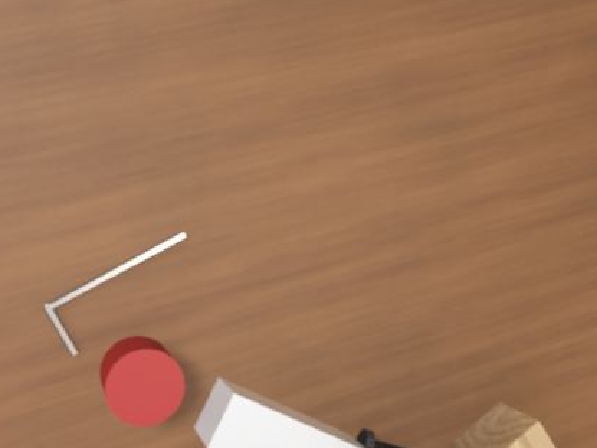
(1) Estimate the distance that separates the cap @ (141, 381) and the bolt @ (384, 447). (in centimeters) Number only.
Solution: 12.7
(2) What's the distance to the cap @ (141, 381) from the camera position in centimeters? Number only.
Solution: 32.4
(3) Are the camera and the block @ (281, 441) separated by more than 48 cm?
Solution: nope
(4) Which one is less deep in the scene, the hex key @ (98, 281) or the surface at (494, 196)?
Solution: hex key @ (98, 281)
